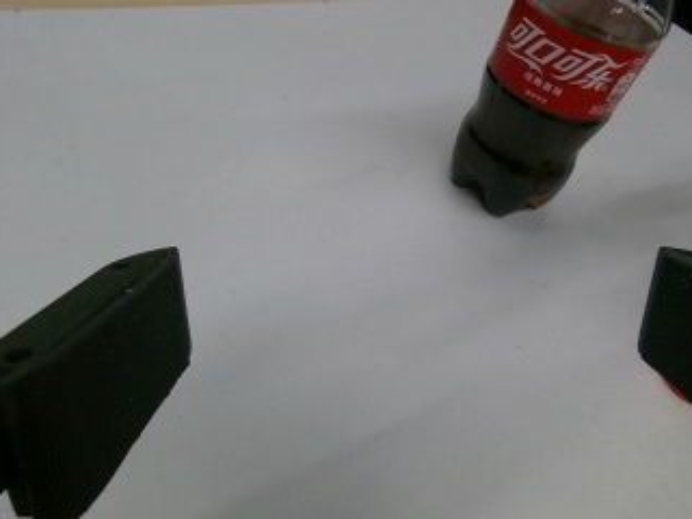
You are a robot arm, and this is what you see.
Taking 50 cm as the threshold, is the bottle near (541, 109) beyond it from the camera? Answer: No.
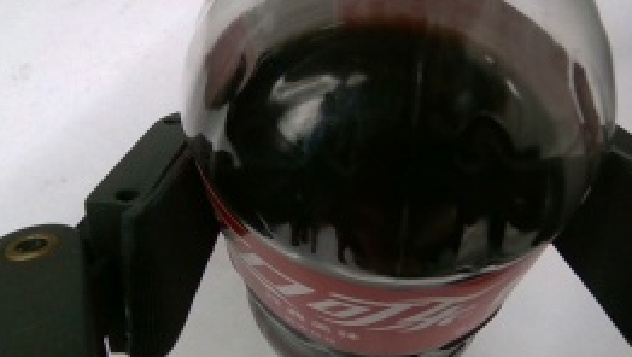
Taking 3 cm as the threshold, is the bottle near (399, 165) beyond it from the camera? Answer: Yes.
